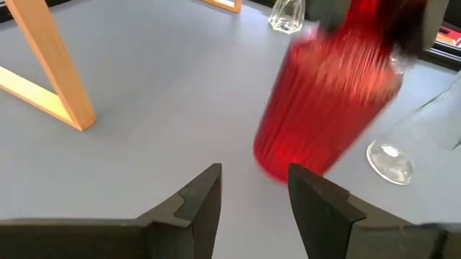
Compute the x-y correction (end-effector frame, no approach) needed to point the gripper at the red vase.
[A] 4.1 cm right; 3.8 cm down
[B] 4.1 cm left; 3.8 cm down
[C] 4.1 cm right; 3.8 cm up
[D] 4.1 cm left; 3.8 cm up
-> [C]
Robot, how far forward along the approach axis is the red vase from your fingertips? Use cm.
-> 1.8 cm
